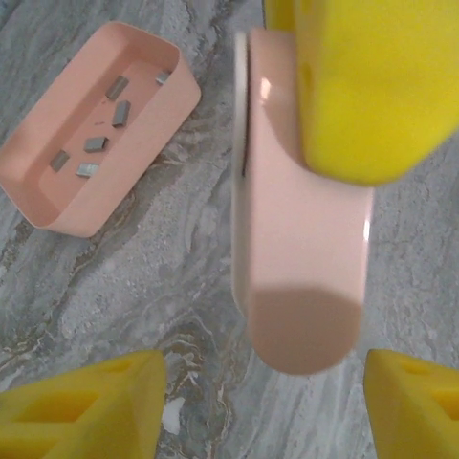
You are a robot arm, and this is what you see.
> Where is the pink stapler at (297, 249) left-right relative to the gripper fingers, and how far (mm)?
6 millimetres to the right
